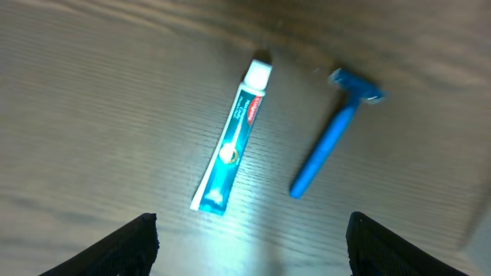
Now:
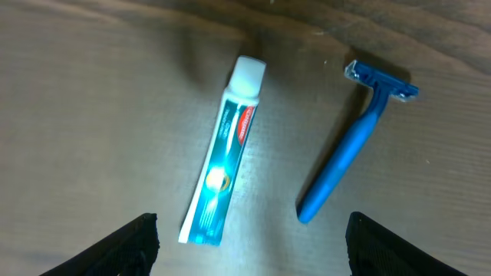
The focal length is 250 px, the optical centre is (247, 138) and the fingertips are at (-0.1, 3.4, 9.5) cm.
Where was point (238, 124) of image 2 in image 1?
[248, 109]
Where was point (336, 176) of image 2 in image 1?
[321, 157]
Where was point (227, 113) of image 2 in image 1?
[241, 99]
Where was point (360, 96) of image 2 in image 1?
[340, 98]
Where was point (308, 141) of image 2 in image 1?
[300, 131]
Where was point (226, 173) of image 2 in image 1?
[236, 149]
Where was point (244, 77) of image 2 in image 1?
[256, 74]
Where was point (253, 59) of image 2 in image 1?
[263, 62]
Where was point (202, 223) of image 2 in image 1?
[212, 191]
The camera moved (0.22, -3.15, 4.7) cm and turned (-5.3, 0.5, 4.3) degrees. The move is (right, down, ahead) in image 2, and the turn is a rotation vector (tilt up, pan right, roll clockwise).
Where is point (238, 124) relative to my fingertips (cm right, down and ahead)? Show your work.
In image 1: (248, 109)
Lens distortion: small
With the camera's turn undone = (248, 109) rotated by (5.3, -0.5, -4.3) degrees = (243, 85)
Parallax in y = 85 - 124 = -39 px
Pixels from centre = 85 - 138 = -53 px
Depth = (focal length * move down - pixels from centre * move ahead) / parallax = (250 * (-3.15) - (-53) * 4.7) / (-39) = (-787.5 - (-249.1)) / (-39) = -538.4 / (-39) = 13.8 cm
Right of the camera = (x - centre x) * depth / focal length = (238 - 247) * 13.8 / 250 = -0.5 cm
Down from the camera = (y - centre y) * depth / focal length = (124 - 138) * 13.8 / 250 = -0.8 cm
From the fingertips = (right, down, depth) - fingertips = (-0.5, -0.8, 13.8) - (-0.1, 3.4, 9.5) = (-0.4, -4.2, 4.3) cm
Is that point where the fingertips would close? no
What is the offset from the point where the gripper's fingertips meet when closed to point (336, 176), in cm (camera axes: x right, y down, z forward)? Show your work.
In image 1: (321, 157)
Lens distortion: small
With the camera's turn undone = (321, 157) rotated by (5.3, -0.5, -4.3) degrees = (319, 128)
Parallax in y = 128 - 176 = -48 px
Pixels from centre = 128 - 138 = -10 px
Depth = (focal length * move down - pixels from centre * move ahead) / parallax = (250 * (-3.15) - (-10) * 4.7) / (-48) = (-787.5 - (-47)) / (-48) = -740.5 / (-48) = 15.4 cm
Right of the camera = (x - centre x) * depth / focal length = (336 - 247) * 15.4 / 250 = 5.5 cm
Down from the camera = (y - centre y) * depth / focal length = (176 - 138) * 15.4 / 250 = 2.3 cm
From the fingertips = (right, down, depth) - fingertips = (5.5, 2.3, 15.4) - (-0.1, 3.4, 9.5) = (5.6, -1.1, 5.9) cm
Is that point where the fingertips would close? no
